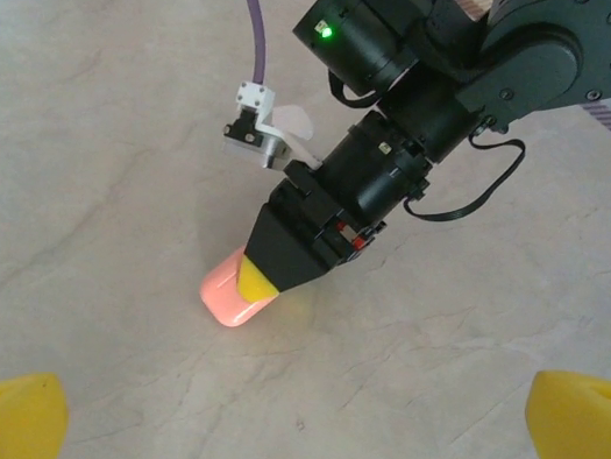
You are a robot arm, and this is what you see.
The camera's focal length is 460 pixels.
between the spot at 214,113 and the case near 227,297 which is further from camera
the spot at 214,113
In terms of distance from the camera, does the spot at 555,98 exceed the spot at 274,162? Return a boolean.
false
Looking at this photo, what's the depth of the spot at 516,125 in meters?
0.583 m
distance from camera to the spot at 441,199 in meters?
0.472 m
Distance, the case near 227,297 to the spot at 555,98 in meters?
0.234 m
How far is the spot at 179,315 from me, looking through this camera in meters?
0.336 m
